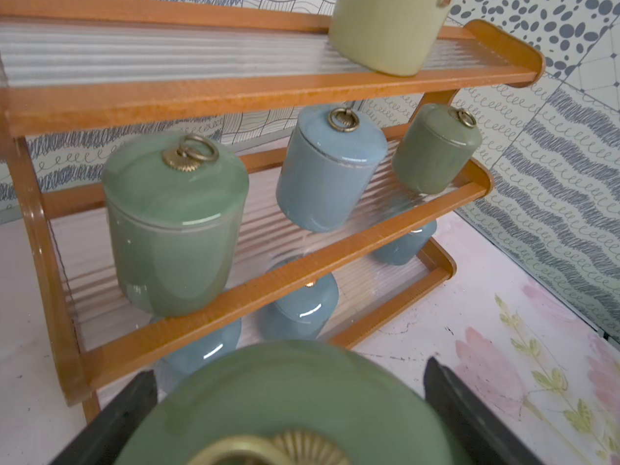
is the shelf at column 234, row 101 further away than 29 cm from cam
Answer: No
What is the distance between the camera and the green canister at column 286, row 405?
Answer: Approx. 6.8 cm
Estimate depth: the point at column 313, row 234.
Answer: Approx. 30.9 cm
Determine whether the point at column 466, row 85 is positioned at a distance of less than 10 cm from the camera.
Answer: No
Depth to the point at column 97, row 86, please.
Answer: Approx. 12.4 cm
